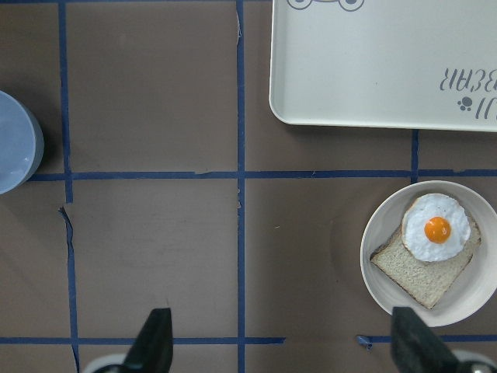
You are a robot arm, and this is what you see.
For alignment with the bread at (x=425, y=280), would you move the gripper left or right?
right

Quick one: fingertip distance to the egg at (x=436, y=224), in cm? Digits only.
39.1

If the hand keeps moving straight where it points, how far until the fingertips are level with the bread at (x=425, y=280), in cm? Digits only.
32.4

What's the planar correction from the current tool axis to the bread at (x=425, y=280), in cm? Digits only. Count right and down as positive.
22.4, 10.6

